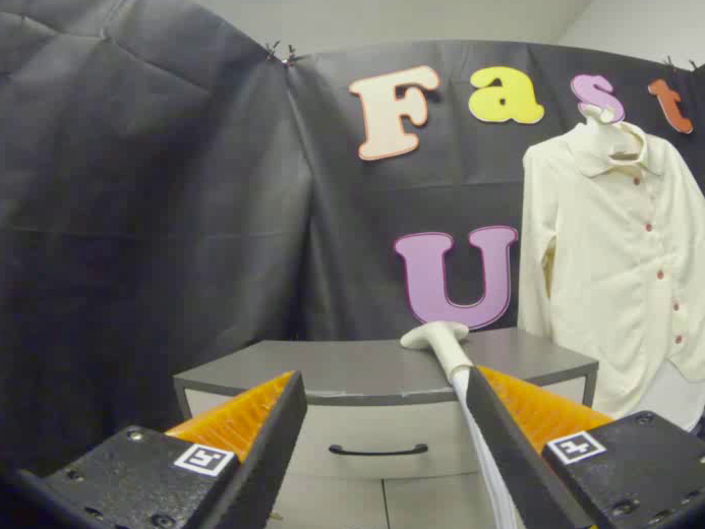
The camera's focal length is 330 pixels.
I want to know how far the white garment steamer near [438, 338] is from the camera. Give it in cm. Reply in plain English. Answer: Along the camera's viewing axis, the white garment steamer near [438, 338] is 42.0 cm out.
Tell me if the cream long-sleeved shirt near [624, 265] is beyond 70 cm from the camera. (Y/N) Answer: N.
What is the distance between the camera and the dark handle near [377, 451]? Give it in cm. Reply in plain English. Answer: The dark handle near [377, 451] sits 33.8 cm from the camera.
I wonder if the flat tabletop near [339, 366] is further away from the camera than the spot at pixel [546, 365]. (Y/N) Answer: Y.
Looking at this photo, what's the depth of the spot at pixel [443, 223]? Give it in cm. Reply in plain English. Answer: From the lens, the spot at pixel [443, 223] is about 81.2 cm away.
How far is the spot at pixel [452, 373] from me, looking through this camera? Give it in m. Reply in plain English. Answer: The depth of the spot at pixel [452, 373] is 0.328 m.
